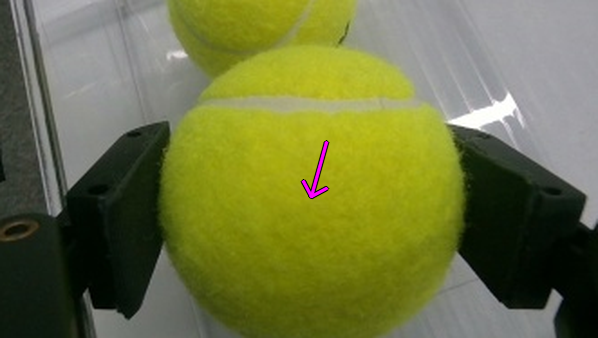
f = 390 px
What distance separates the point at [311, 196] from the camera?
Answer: 7.3 centimeters
